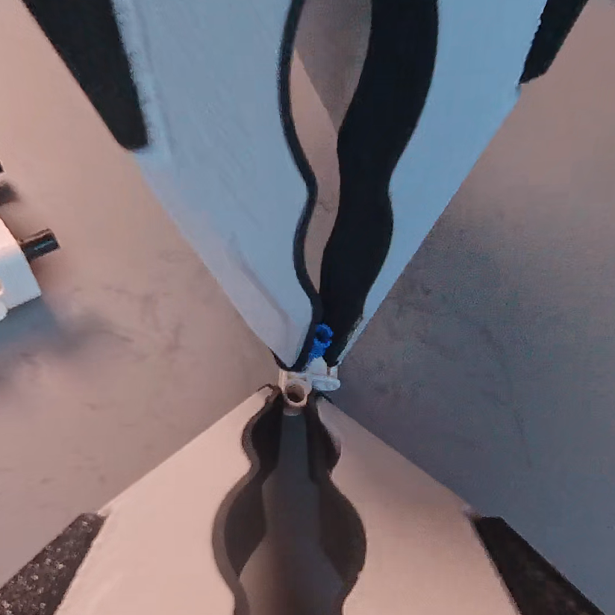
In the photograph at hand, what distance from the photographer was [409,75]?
10.1cm

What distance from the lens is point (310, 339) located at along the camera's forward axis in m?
0.127

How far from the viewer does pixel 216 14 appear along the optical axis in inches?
3.26

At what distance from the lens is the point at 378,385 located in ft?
0.531

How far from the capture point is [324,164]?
19.1 cm

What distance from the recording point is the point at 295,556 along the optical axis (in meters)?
0.135

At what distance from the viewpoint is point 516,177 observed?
207 mm
